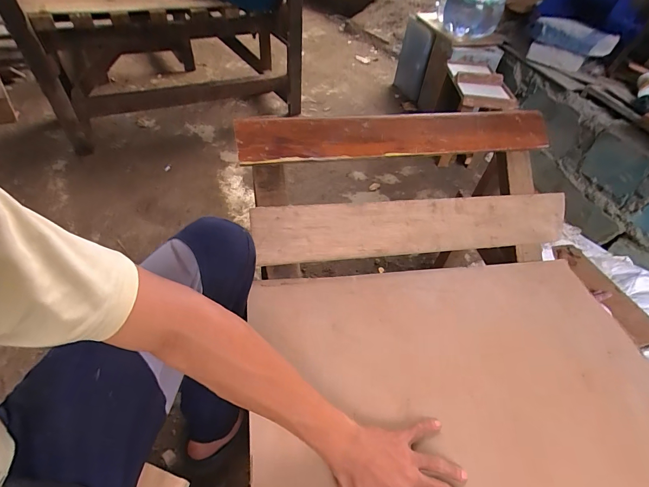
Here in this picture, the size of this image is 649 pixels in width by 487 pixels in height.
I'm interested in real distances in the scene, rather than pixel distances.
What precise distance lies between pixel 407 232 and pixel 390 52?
79.15 inches

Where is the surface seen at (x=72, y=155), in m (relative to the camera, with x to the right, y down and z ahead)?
(-0.929, -0.326, 1.283)

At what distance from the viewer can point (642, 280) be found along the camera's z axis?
3.562ft

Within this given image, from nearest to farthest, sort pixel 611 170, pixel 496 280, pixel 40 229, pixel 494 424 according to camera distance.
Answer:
pixel 40 229 < pixel 494 424 < pixel 496 280 < pixel 611 170

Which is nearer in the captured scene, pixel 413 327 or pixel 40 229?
pixel 40 229

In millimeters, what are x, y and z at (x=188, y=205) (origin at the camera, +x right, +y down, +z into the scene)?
(-464, -129, 1184)

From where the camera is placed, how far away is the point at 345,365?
0.532 meters

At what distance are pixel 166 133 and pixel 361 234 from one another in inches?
47.59

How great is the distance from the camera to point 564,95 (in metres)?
1.417

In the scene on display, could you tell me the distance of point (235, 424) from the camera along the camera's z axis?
2.142ft

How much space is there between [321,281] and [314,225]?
0.099 m

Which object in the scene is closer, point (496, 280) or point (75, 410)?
point (75, 410)

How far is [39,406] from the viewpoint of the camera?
0.371m

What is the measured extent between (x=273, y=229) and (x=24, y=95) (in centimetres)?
171.9

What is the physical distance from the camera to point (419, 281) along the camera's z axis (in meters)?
0.639

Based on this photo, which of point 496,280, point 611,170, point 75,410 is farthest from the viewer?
point 611,170

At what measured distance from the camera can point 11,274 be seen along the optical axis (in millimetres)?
233

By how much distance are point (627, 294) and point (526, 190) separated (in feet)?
2.241

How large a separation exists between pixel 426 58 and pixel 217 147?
3.960ft

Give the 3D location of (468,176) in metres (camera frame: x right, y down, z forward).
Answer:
(0.610, -0.284, 1.469)

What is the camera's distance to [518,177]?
29.11 inches

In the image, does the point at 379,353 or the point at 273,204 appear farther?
the point at 273,204

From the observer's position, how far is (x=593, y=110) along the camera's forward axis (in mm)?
1295
